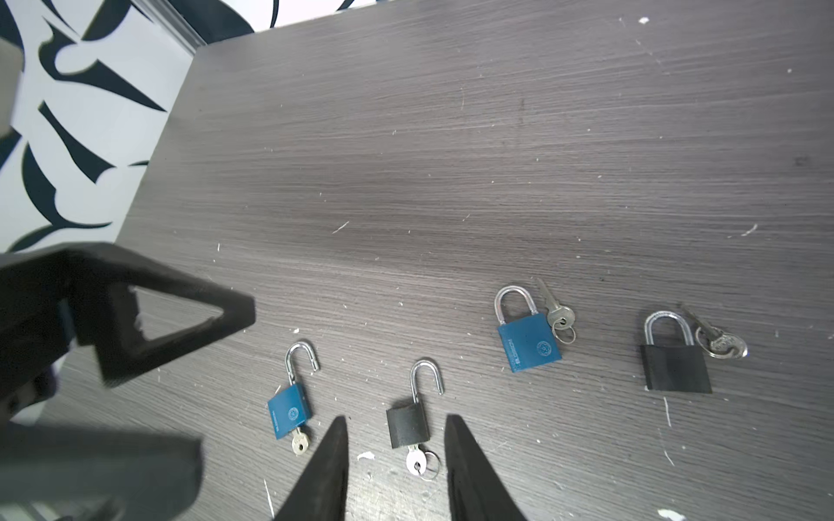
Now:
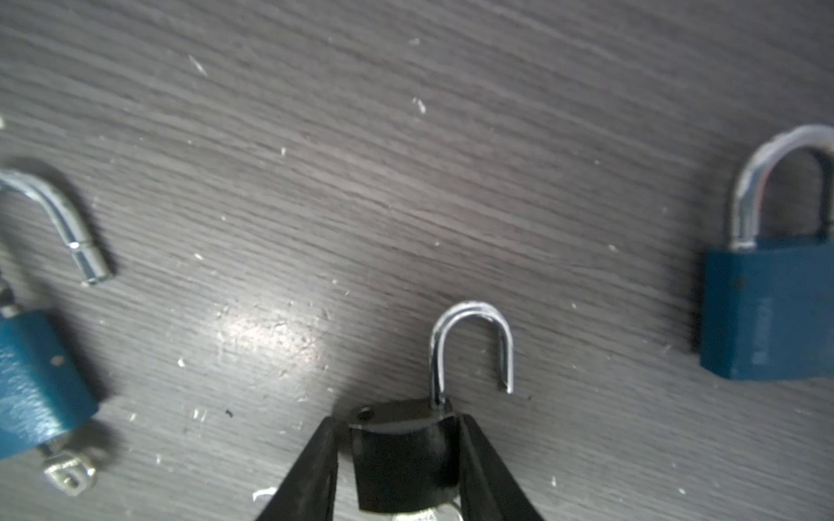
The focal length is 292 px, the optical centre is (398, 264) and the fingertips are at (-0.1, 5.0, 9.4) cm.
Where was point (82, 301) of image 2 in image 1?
[310, 380]
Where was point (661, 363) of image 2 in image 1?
[503, 375]
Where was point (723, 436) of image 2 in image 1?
[545, 408]
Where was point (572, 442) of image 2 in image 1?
[477, 417]
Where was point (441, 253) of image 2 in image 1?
[413, 345]
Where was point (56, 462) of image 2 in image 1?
[297, 438]
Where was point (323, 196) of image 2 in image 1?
[377, 334]
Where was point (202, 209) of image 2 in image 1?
[344, 344]
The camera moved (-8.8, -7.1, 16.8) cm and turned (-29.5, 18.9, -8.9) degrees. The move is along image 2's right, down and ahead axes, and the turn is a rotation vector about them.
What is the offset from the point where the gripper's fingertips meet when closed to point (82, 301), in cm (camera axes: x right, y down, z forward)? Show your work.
Match in image 1: (310, 380)
Lens distortion: small
With the camera's turn undone = (310, 380) rotated by (29.5, -18.9, 8.9) degrees = (189, 204)
Disparity in x = 189 - 82 = 107 px
Pixels from centre = 189 - 398 = -209 px
Depth = (focal length * move right - pixels from centre * move ahead) / disparity = (292 * (-8.8) - (-209) * 16.8) / 107 = (-2569.6 - (-3511.2)) / 107 = 941.6 / 107 = 8.8 cm
Right of the camera = (x - centre x) * depth / focal length = (82 - 398) * 8.8 / 292 = -9.5 cm
Down from the camera = (y - centre y) * depth / focal length = (301 - 264) * 8.8 / 292 = 1.1 cm
From the fingertips = (right, down, depth) - fingertips = (-9.5, 1.1, 8.8) - (-0.1, 5.0, 9.4) = (-9.4, -3.9, -0.6) cm
Would the fingertips close on that exact spot? no
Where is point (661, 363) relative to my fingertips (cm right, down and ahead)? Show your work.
Match in image 1: (503, 375)
Lens distortion: small
With the camera's turn undone = (503, 375) rotated by (29.5, -18.9, 8.9) degrees = (393, 223)
Disparity in x = 393 - 661 = -268 px
Pixels from centre = 393 - 398 = -5 px
Depth = (focal length * move right - pixels from centre * move ahead) / disparity = (292 * (-8.8) - (-5) * 16.8) / (-268) = (-2569.6 - (-84)) / (-268) = -2485.6 / (-268) = 9.3 cm
Right of the camera: about 8.4 cm
Down from the camera: about 3.0 cm
From the fingertips = (right, down, depth) - fingertips = (8.4, 3.0, 9.3) - (-0.1, 5.0, 9.4) = (8.5, -2.0, -0.1) cm
Would the fingertips close on that exact spot? no
